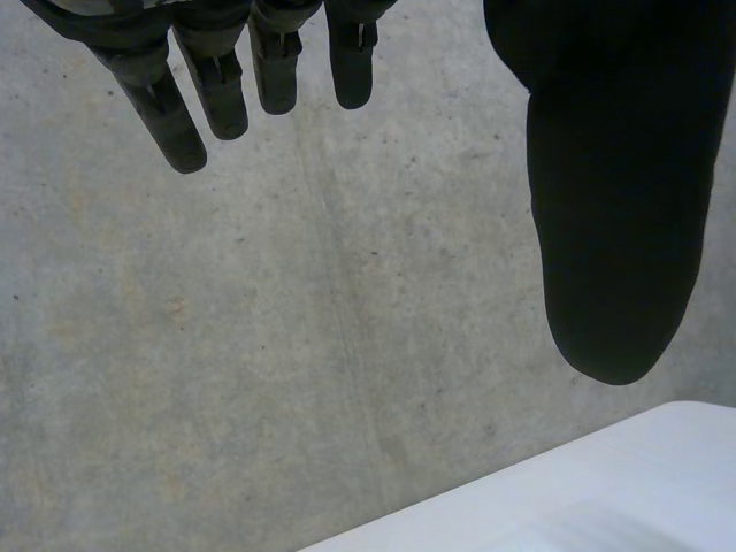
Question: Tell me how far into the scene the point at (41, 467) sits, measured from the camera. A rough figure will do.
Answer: The point at (41, 467) is at a depth of 61 cm.

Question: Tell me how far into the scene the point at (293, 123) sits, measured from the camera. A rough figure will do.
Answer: The point at (293, 123) is at a depth of 75 cm.

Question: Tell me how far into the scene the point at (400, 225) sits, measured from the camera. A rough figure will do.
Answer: The point at (400, 225) is at a depth of 79 cm.

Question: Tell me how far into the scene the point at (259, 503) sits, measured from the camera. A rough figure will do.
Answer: The point at (259, 503) is at a depth of 69 cm.

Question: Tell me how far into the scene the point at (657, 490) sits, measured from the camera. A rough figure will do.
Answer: The point at (657, 490) is at a depth of 63 cm.

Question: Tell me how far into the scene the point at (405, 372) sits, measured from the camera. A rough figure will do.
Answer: The point at (405, 372) is at a depth of 77 cm.

